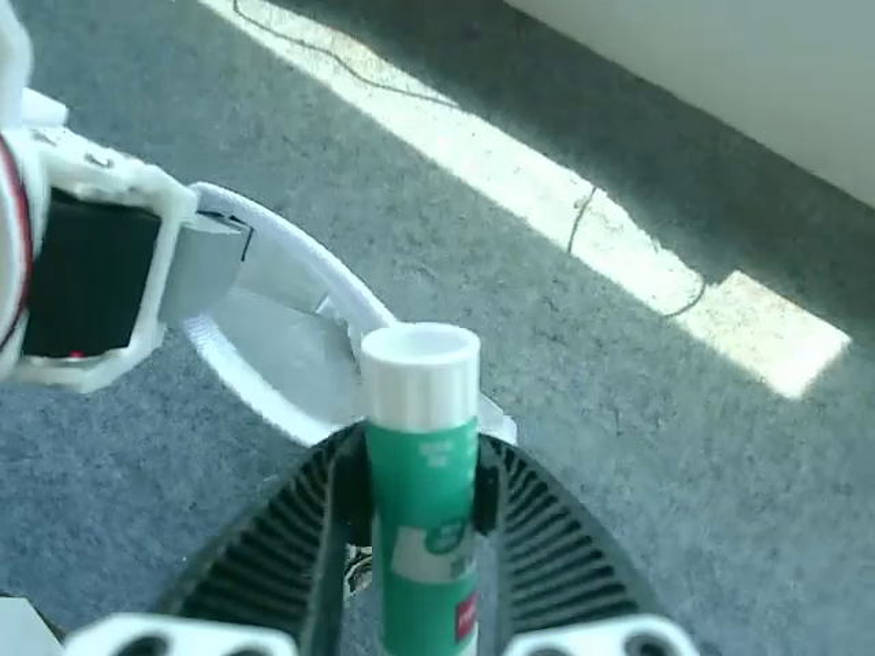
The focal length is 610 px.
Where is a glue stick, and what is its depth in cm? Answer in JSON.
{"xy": [421, 412], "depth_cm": 11.0}
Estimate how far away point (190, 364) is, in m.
0.368
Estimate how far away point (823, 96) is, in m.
0.405
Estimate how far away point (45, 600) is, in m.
0.315
